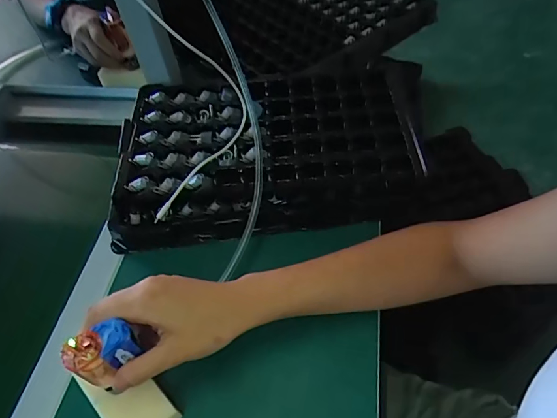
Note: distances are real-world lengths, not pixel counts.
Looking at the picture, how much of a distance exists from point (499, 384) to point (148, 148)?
3.005ft

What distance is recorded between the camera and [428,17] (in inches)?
28.57

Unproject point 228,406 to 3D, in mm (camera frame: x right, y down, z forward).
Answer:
(-45, 180, 376)

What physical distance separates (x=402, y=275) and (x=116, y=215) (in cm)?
32.1

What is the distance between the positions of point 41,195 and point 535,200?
765 mm

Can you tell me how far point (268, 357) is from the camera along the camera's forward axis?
39.0cm

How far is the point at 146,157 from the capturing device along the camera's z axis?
48.9cm

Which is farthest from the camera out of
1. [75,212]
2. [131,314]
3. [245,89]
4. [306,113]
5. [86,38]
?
[75,212]

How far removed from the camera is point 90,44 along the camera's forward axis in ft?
2.07

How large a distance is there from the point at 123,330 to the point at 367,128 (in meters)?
0.36

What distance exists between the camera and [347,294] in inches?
15.54

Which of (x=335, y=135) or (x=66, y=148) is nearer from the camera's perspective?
(x=335, y=135)

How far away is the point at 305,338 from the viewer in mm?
396

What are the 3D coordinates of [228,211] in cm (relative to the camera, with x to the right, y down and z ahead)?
(-5.9, 0.3, 48.7)

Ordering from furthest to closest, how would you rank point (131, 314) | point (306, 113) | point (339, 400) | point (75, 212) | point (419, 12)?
point (75, 212) > point (419, 12) > point (306, 113) > point (339, 400) > point (131, 314)

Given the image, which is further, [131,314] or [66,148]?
[66,148]

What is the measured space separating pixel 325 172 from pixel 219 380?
9.77 inches

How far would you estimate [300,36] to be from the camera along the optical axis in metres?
0.73

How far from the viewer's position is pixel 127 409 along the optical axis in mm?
354

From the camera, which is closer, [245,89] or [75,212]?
[245,89]

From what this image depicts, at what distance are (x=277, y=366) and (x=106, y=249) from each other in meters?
0.25

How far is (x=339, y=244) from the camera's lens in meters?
0.51

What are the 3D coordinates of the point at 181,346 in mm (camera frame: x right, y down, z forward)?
(-80, 113, 340)
